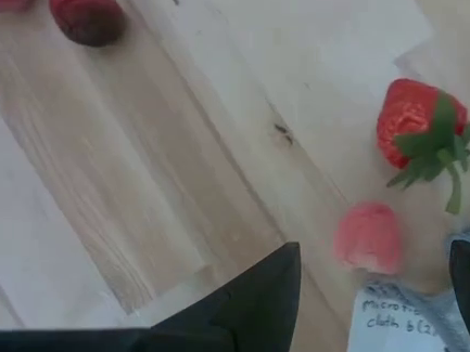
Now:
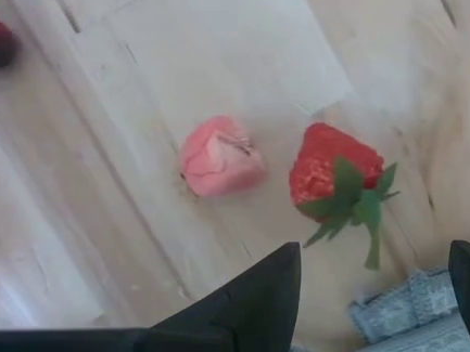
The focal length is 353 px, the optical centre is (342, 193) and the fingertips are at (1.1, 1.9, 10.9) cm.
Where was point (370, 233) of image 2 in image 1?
[451, 177]
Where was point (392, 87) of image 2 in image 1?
out of view
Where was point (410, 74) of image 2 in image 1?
out of view
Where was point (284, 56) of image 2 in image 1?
[367, 10]
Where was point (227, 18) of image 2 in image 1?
out of view
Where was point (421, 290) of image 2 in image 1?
out of view
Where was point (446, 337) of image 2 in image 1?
out of view
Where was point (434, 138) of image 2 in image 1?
out of view
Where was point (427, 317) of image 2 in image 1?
out of view
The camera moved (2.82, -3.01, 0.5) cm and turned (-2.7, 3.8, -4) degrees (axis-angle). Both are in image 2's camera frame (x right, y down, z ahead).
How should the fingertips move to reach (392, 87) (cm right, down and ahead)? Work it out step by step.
Match in image 1: out of view, so can't triangulate
Depth ≈ 13.6 cm
Right of the camera = (x − centre x) × depth / focal length = (392 − 342) × 13.6 / 353 = 1.9 cm
Down from the camera = (y − centre y) × depth / focal length = (87 − 193) × 13.6 / 353 = -4.1 cm
Offset = (right, down, depth) − fingertips = (1.9, -4.1, 13.6) − (1.1, 1.9, 10.9) = (0.8, -6.0, 2.7) cm
Between the fingers? no
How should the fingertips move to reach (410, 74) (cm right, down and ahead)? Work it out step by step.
Match in image 1: out of view, so can't triangulate
Depth ≈ 13.6 cm
Right of the camera = (x − centre x) × depth / focal length = (410 − 342) × 13.6 / 353 = 2.6 cm
Down from the camera = (y − centre y) × depth / focal length = (74 − 193) × 13.6 / 353 = -4.6 cm
Offset = (right, down, depth) − fingertips = (2.6, -4.6, 13.6) − (1.1, 1.9, 10.9) = (1.5, -6.5, 2.7) cm
Between the fingers? no
